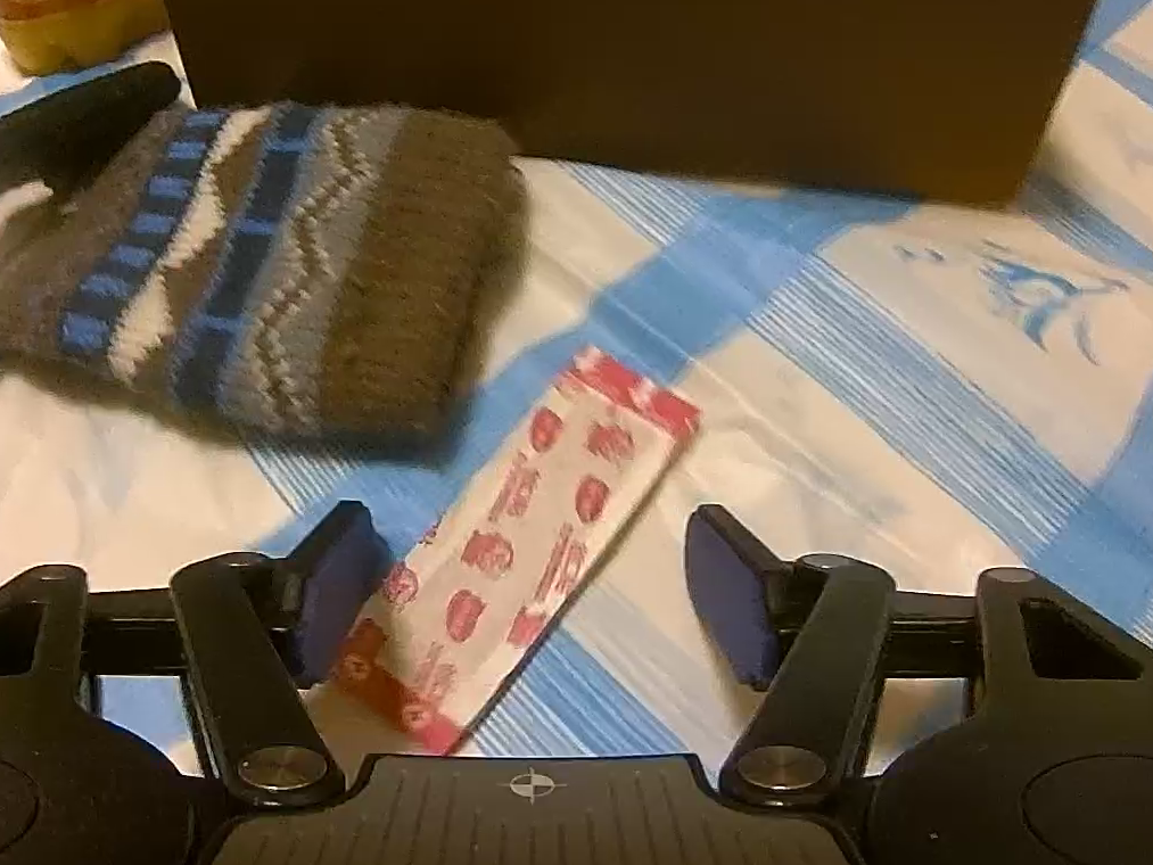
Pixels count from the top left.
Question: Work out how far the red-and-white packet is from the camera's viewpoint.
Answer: 16.0 cm

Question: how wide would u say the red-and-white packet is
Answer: 2.9 cm

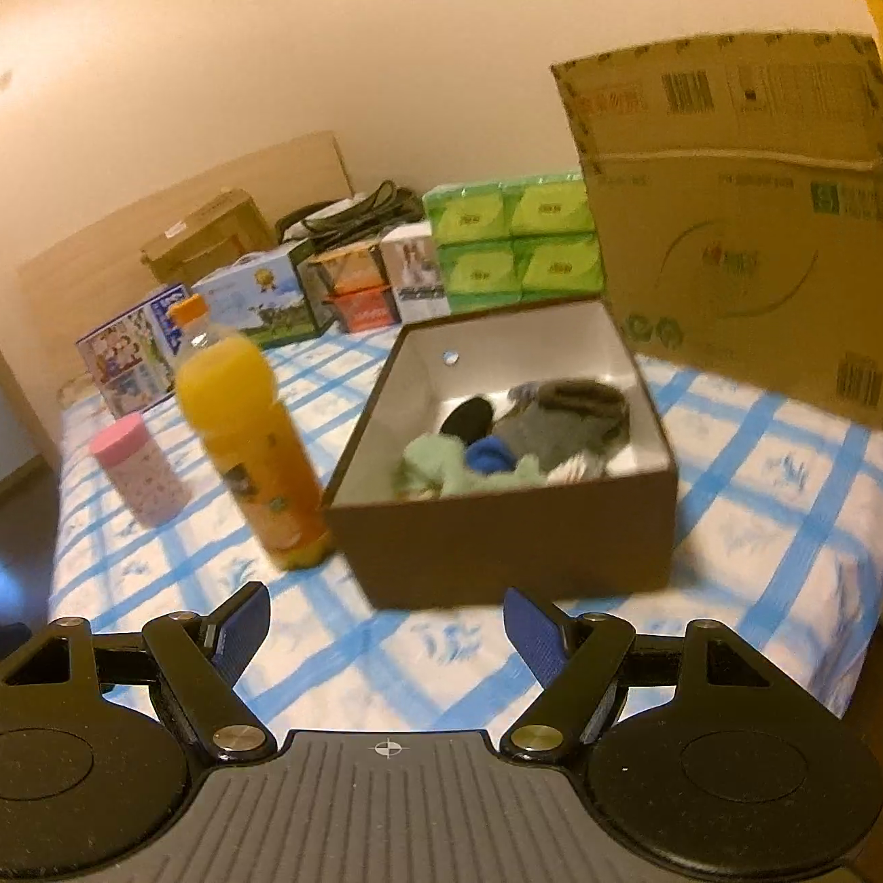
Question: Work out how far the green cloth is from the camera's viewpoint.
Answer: 44.6 cm

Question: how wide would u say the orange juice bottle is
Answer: 8.3 cm

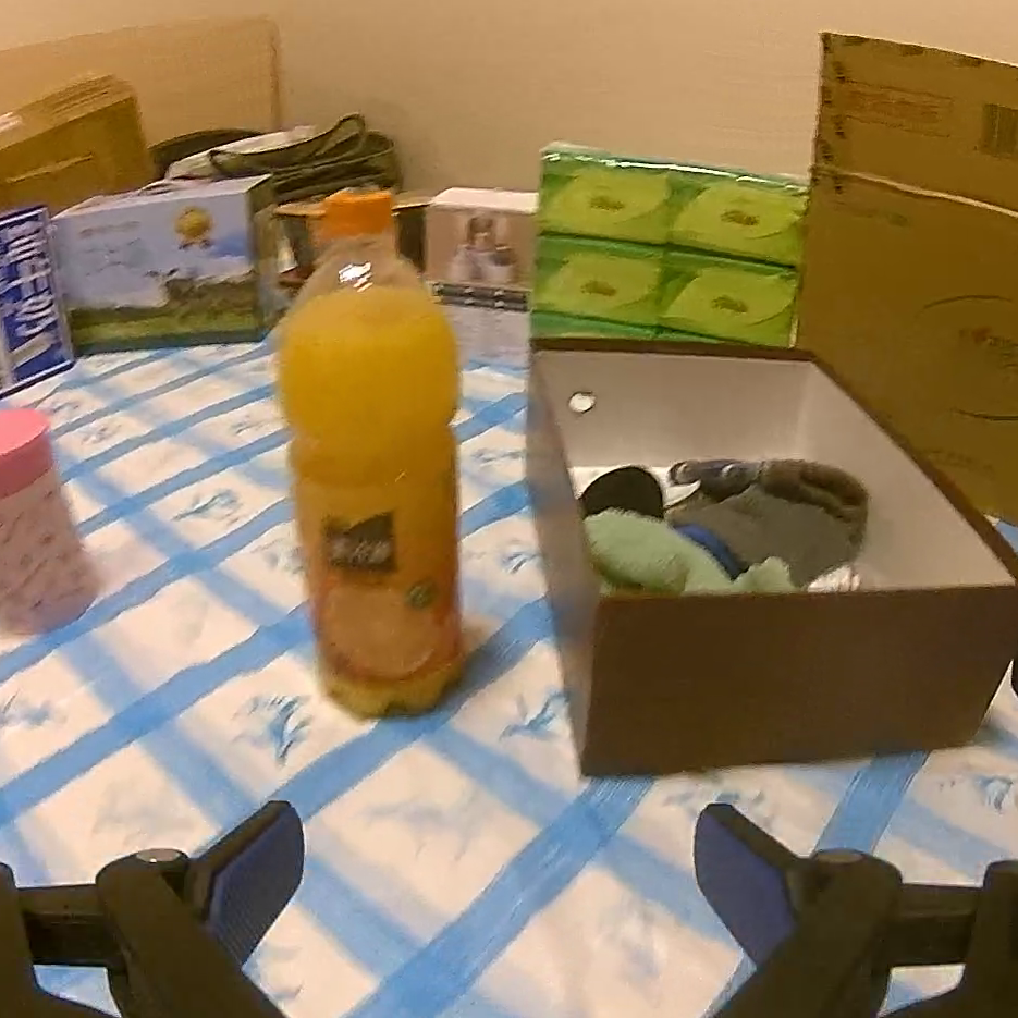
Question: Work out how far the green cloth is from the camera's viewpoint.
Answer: 47.4 cm

